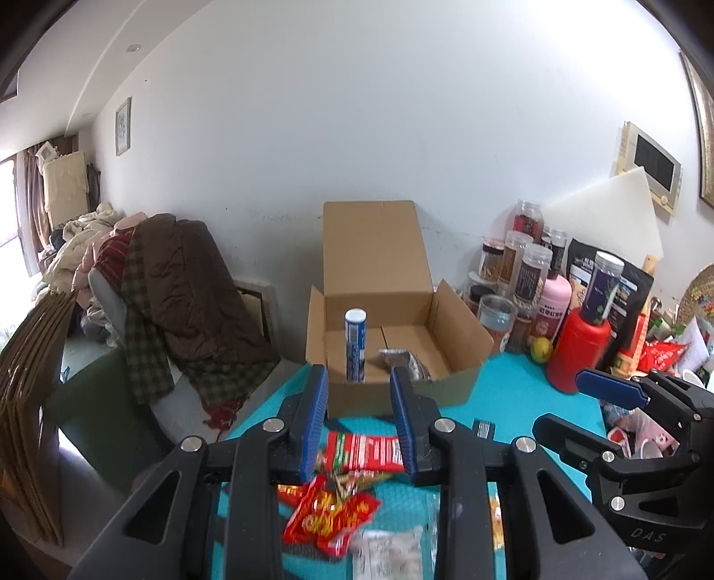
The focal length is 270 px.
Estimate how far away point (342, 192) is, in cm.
70.7
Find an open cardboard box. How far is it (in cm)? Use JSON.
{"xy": [464, 344], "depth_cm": 43.1}
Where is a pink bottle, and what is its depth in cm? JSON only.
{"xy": [556, 308], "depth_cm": 45.8}
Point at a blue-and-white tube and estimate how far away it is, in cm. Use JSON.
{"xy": [356, 346], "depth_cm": 38.1}
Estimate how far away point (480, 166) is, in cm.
52.8
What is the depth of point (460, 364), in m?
0.44
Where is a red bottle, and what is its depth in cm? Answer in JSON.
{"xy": [578, 353], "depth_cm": 36.1}
